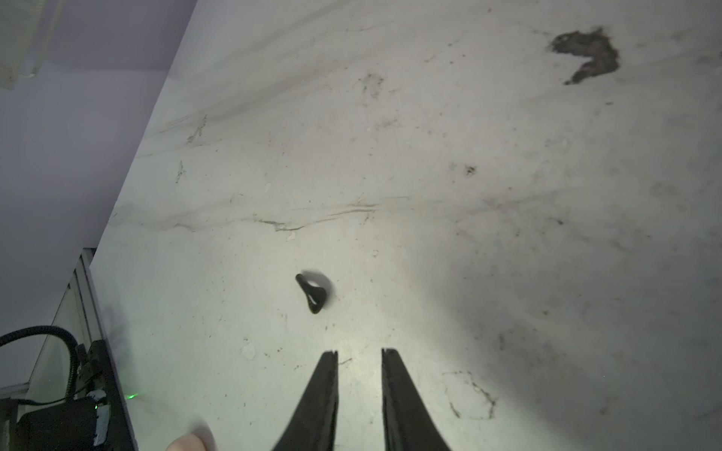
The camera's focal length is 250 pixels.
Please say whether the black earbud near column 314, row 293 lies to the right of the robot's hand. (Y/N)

N

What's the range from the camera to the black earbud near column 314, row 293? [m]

0.174 m

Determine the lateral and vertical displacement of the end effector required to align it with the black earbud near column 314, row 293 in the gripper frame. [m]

left: 0.030 m, then down: 0.032 m

